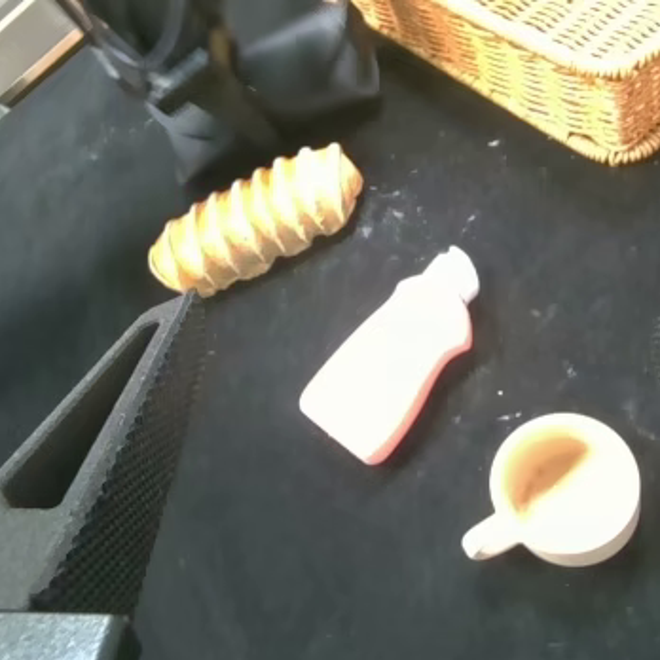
Operator: Pretend the robot grabs the loaf and brings it to the cup. Does the gripper carry it left or right in the frame?
Robot: right
Operator: Is the gripper opening of 0.08 metres too narrow to fit around the loaf?
Robot: No
Operator: Does the cup have a width below 0.14 metres?
Robot: Yes
Operator: The bottle stays put; if you carried the loaf there, would you move it right or left across the image?
Robot: right
Operator: Compared to the cup, is the loaf down or up on screen?
Robot: up
